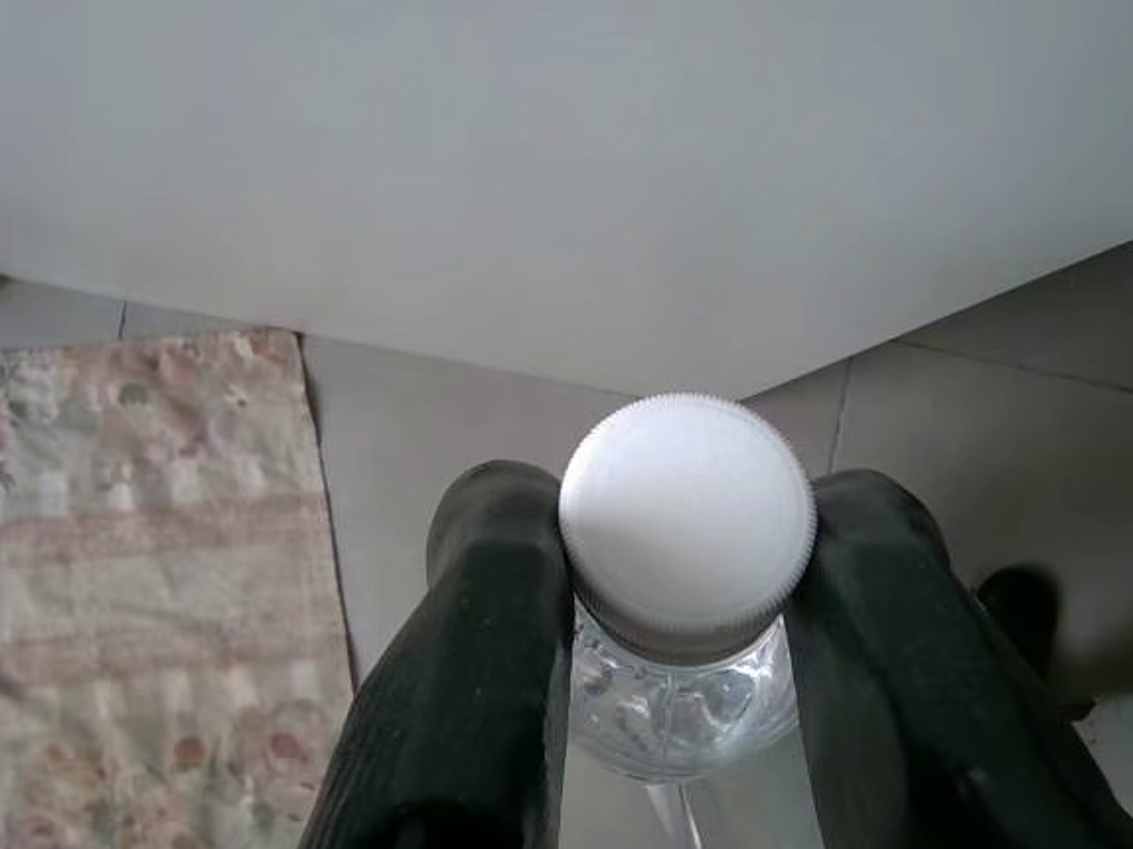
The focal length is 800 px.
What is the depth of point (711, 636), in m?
0.08
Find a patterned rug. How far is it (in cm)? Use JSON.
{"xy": [166, 660], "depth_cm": 63.3}
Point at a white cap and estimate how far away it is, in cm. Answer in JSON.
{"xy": [687, 522], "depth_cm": 8.2}
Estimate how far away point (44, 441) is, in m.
0.63
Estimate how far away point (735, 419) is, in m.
0.09
